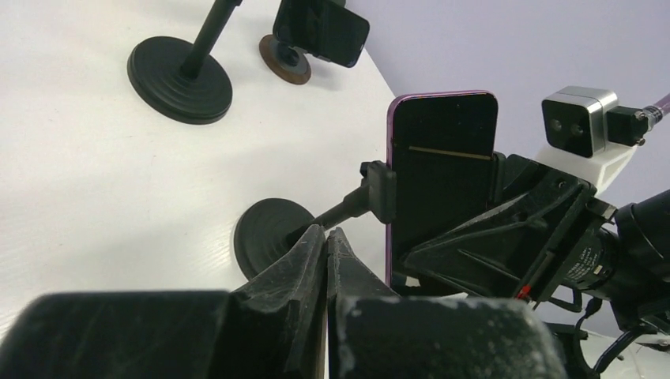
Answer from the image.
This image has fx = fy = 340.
1. Is the gooseneck stand at pixel 180,80 found on the right side of the jaws from the camera's view?
(A) Yes
(B) No
(B) No
2. am i left of the dark phone at pixel 319,28
(A) Yes
(B) No
(B) No
3. Lateral offset direction of the purple-edged phone at pixel 440,137 relative to the TCP: left or right?
(A) left
(B) right
(B) right
